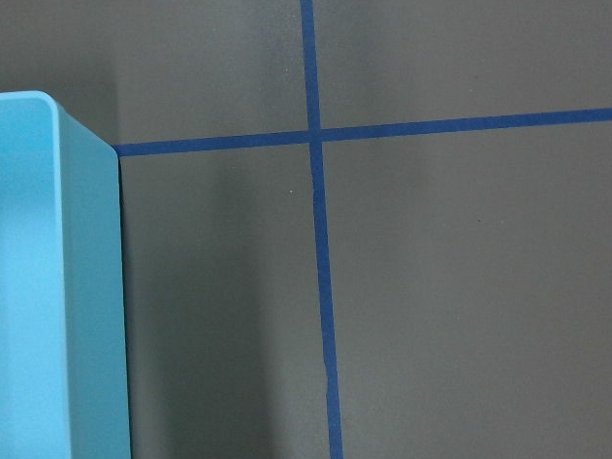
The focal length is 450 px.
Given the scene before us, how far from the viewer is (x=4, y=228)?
1.223ft

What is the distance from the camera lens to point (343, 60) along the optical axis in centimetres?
37.6

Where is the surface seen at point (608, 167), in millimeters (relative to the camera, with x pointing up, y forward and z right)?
(51, 366, 249)

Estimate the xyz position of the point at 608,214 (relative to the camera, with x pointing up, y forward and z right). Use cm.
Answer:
(1.2, 36.5, 24.8)

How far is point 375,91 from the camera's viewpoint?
0.374m

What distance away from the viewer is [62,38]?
15.08 inches

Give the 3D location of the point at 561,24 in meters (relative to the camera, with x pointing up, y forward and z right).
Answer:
(0.171, 0.372, 0.213)

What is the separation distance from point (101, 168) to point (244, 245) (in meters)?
0.124

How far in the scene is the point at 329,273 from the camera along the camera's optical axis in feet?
1.209

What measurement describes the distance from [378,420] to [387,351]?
5.6 centimetres

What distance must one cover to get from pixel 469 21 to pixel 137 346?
388 mm

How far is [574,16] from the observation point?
37.2cm

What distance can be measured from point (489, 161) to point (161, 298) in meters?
0.294

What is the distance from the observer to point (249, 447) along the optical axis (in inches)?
14.34

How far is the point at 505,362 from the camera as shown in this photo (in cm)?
36.2

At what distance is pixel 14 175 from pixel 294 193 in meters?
0.236

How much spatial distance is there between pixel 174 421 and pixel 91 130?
0.253m

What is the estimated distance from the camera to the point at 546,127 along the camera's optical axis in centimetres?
36.9
